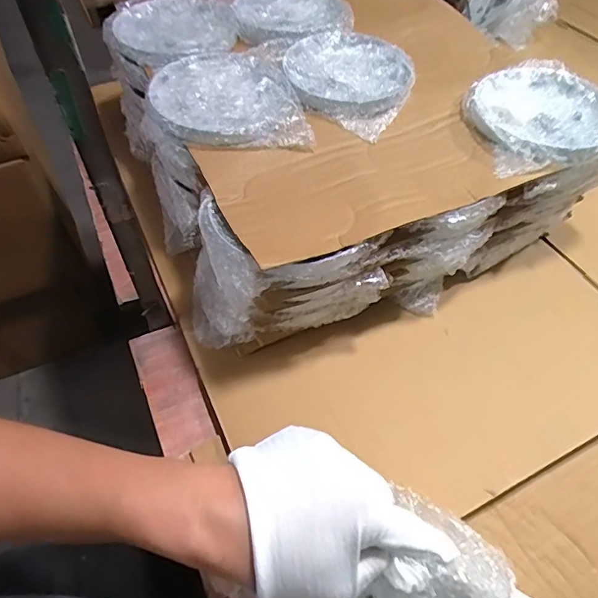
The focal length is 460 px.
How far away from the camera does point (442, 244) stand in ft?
1.346

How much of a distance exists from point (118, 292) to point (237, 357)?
6.03 inches

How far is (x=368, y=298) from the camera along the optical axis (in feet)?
1.397

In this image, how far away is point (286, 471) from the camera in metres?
0.268

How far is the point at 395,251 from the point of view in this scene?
390 mm

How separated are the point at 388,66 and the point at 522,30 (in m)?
0.469

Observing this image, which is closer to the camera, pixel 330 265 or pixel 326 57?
pixel 330 265

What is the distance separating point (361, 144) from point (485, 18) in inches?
23.71

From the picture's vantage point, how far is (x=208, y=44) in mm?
484

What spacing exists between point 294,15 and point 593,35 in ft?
1.923

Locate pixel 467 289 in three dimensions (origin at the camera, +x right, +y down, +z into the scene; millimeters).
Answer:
(182, -11, 498)

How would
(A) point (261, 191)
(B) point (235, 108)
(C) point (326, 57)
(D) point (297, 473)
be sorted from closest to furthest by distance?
(D) point (297, 473)
(A) point (261, 191)
(B) point (235, 108)
(C) point (326, 57)

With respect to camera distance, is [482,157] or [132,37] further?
[132,37]

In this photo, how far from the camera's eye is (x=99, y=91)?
66.4 cm

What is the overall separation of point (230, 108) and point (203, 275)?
6.38 inches

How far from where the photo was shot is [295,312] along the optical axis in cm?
40.6

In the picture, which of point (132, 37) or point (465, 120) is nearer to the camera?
point (465, 120)

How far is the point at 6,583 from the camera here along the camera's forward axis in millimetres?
423

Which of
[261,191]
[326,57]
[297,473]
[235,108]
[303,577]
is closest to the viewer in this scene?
[303,577]

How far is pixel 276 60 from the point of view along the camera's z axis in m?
0.475

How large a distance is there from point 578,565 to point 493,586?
0.154 m

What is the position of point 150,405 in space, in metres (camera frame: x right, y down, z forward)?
(-0.136, 0.097, 0.426)

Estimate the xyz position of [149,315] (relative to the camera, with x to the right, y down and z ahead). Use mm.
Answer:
(-146, 16, 450)
